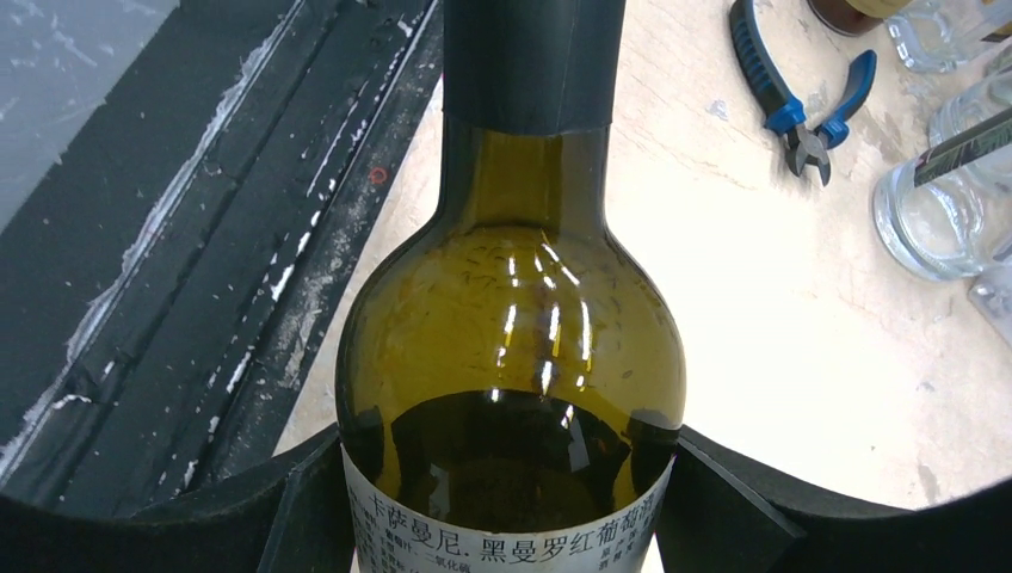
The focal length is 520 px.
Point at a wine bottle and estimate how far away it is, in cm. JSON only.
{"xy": [511, 384], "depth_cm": 8.3}
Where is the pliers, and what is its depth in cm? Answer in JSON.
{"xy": [809, 143], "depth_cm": 35.0}
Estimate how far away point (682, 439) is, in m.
0.109
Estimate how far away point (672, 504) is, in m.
0.111
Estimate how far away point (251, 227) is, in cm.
25.0
